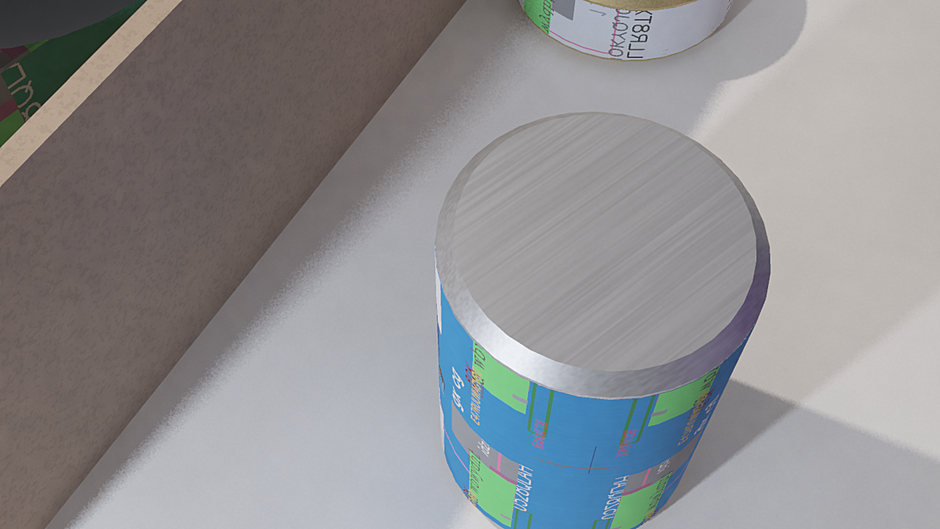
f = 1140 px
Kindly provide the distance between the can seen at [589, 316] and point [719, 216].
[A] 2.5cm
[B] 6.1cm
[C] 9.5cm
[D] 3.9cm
D
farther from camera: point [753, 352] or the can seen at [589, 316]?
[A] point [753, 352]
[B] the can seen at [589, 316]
A
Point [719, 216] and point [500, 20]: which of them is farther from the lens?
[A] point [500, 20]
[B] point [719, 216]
A
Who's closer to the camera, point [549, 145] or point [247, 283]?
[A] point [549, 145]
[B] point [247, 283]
A
